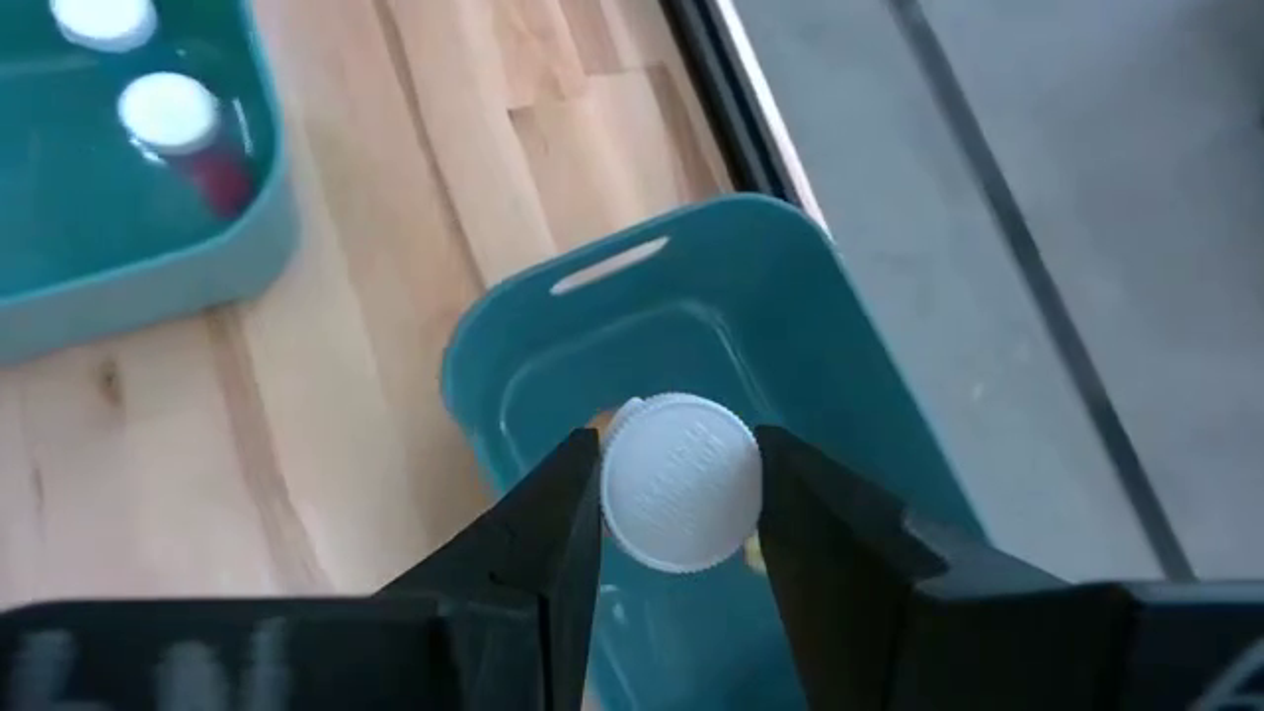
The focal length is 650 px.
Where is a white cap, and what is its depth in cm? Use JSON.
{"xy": [682, 471], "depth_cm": 9.5}
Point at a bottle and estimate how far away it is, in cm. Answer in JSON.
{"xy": [168, 107], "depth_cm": 20.2}
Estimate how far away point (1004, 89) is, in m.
1.413
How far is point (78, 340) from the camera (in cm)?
20.1
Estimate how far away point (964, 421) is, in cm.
119.4
